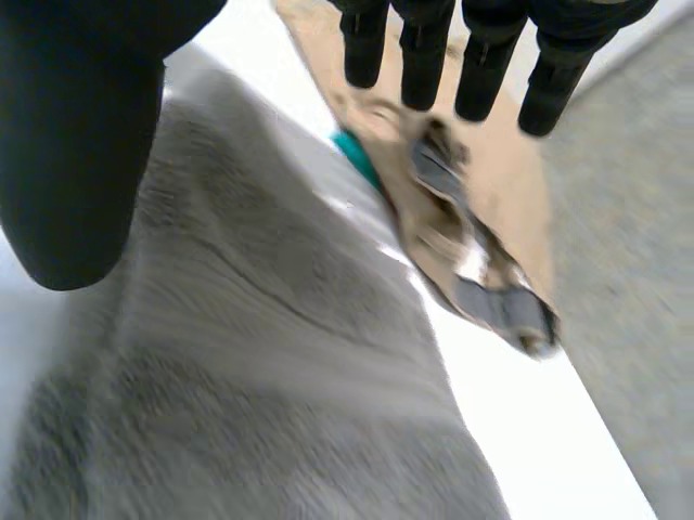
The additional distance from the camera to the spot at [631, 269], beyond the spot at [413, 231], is 25.7cm.
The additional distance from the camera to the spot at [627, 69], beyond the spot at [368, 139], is 35.1cm.
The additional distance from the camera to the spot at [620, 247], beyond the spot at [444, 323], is 29.5cm.
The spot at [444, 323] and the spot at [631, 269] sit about 43.7cm from each other.
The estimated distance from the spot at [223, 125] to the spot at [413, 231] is 17.1cm.
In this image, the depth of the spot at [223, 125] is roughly 30.6cm.
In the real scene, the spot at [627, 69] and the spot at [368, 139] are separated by 63.0cm, point to point.
